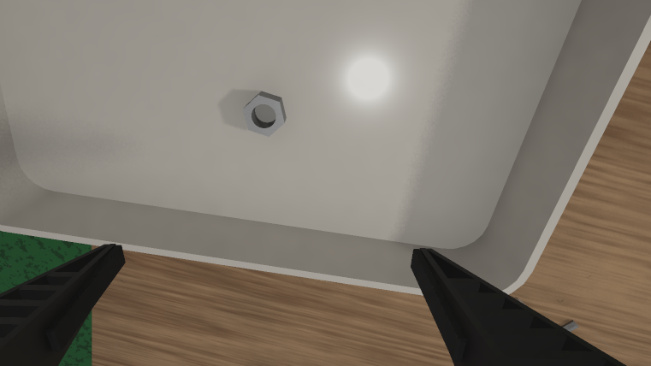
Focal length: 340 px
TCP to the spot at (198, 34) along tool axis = 9.3 centimetres
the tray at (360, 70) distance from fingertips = 10.7 centimetres
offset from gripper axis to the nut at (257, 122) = Left by 1.2 centimetres, then up by 1.8 centimetres
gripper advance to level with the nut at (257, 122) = 8.5 centimetres
